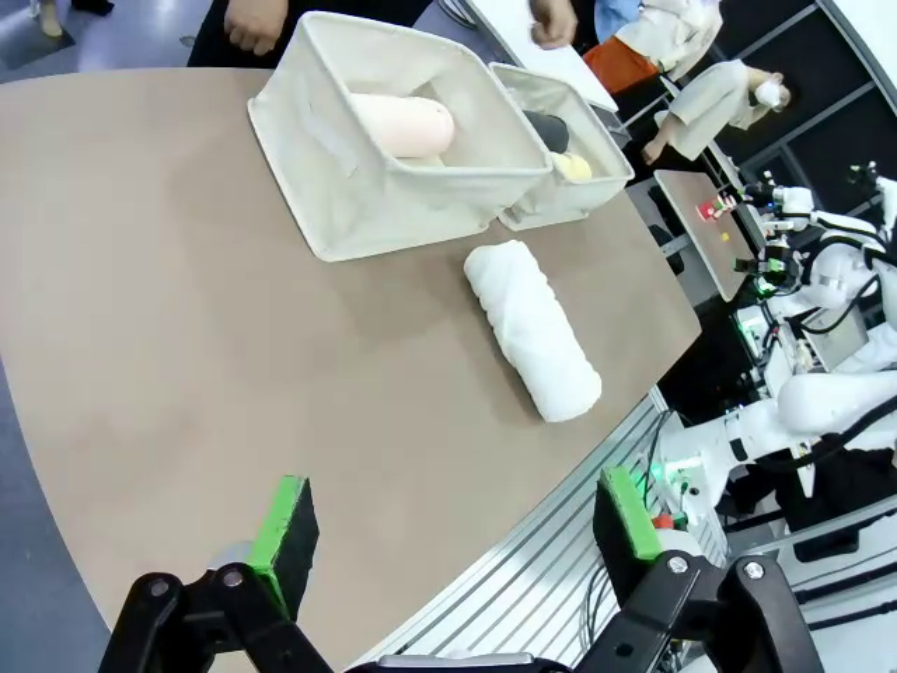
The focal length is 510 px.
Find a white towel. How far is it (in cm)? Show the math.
Position in the image: (530, 325)
Opposite edges: (486, 246), (578, 414)
Size in the image = √((578 - 486)² + (414 - 246)²) = 192 px
True size ≈ 20.8 cm
Depth = focal length · true size / size in the image = 510 · 20.8 / 192 = 55.2 cm
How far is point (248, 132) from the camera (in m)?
0.471
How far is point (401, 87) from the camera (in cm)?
59.0
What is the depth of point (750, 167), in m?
3.514
